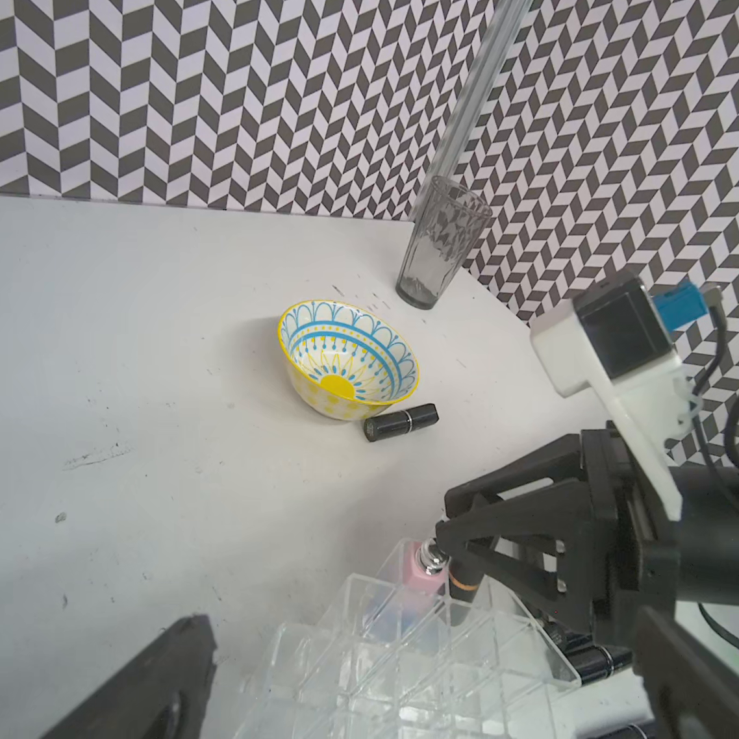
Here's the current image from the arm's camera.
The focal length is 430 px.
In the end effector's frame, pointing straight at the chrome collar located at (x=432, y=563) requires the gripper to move down.
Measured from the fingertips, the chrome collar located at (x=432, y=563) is 5.7 inches away.
